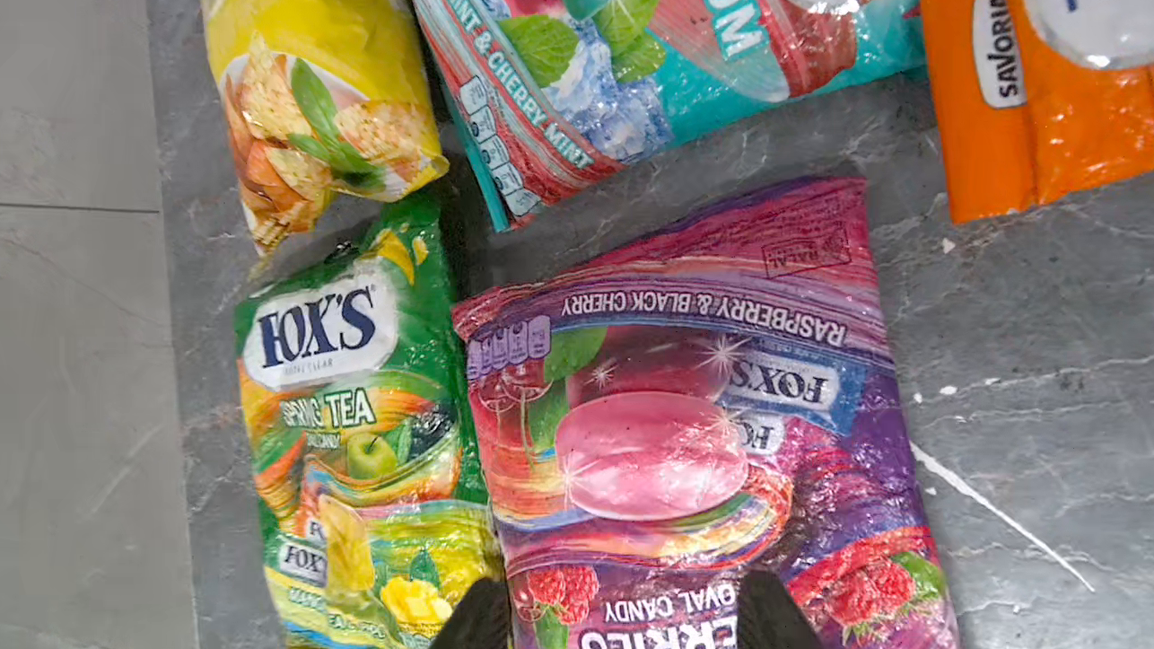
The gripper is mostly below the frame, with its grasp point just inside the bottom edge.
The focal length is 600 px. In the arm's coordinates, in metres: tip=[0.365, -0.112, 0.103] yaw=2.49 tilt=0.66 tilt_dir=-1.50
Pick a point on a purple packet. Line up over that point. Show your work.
Purple packet: pixel (685, 381)
Where the gripper would land: (737, 492)
Offset right in the image ~ -0.013 m
Offset up in the image ~ 0.025 m
Image right, in the arm's axes = (cos(yaw), sin(yaw)) = (cos(2.49), sin(2.49)) = (-0.795, 0.606)
Image up, in the arm's axes = (-sin(yaw), cos(yaw)) = (-0.606, -0.795)
Move = offset right * image right + offset up * image up = -0.013 * (-0.795, 0.606) + 0.025 * (-0.606, -0.795) = (-0.005, -0.028) m
New position = tip + move = (0.365, -0.112) + (-0.005, -0.028) = (0.360, -0.140) m
Length of the move = sqrt((-0.005)**2 + (-0.028)**2) = 0.028 m
Already lined up (within 0.02 m)? 0.028 >= 0.02, so no
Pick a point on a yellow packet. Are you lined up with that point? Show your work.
Yellow packet: pixel (308, 14)
Where the gripper would land: (737, 492)
Offset right in the image ~ -0.125 m
Offset up in the image ~ 0.126 m
Image right, in the arm's axes = (cos(yaw), sin(yaw)) = (cos(2.49), sin(2.49)) = (-0.795, 0.606)
Image up, in the arm's axes = (-sin(yaw), cos(yaw)) = (-0.606, -0.795)
Move = offset right * image right + offset up * image up = -0.125 * (-0.795, 0.606) + 0.126 * (-0.606, -0.795) = (0.023, -0.176) m
New position = tip + move = (0.365, -0.112) + (0.023, -0.176) = (0.388, -0.288) m
Length of the move = sqrt(0.023**2 + (-0.176)**2) = 0.177 m
Lined up (within 0.02 m)? 0.177 >= 0.02, so no
